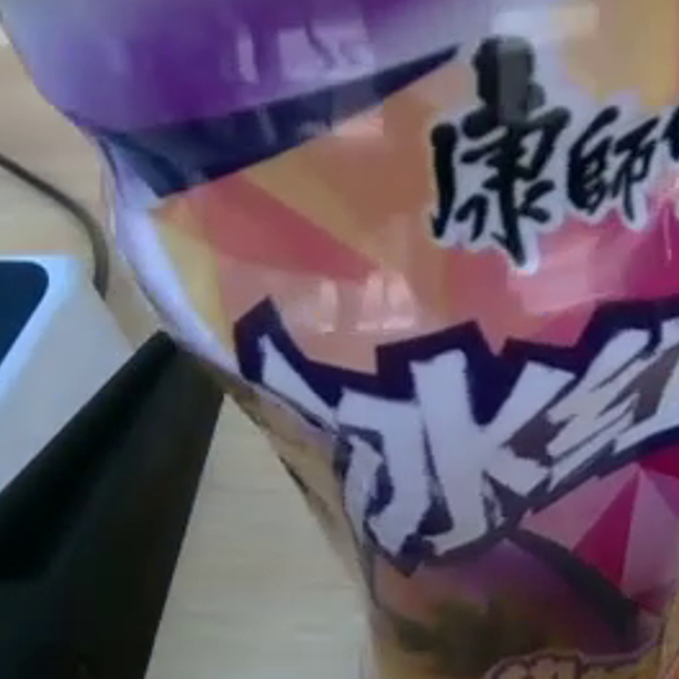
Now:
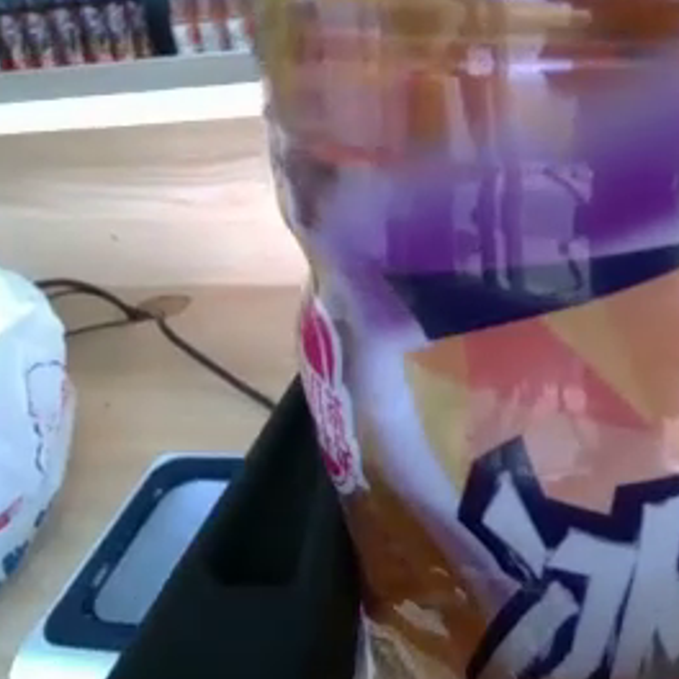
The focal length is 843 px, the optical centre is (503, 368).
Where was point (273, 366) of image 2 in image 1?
[68, 144]
